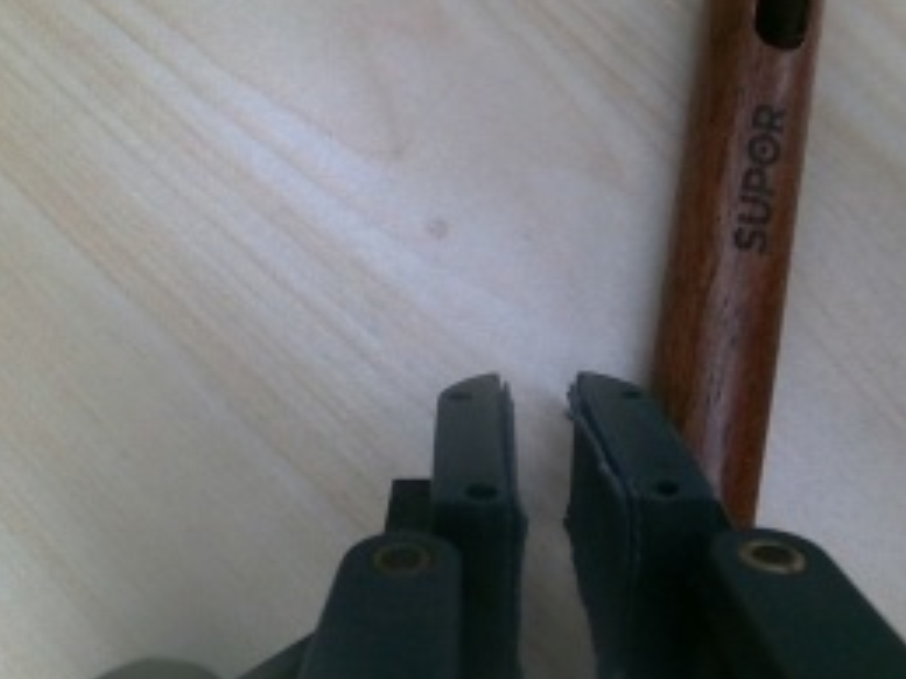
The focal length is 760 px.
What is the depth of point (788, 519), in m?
0.116
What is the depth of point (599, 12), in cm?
12.7
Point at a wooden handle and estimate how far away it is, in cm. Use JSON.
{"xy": [757, 54], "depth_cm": 8.9}
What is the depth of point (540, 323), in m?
0.121
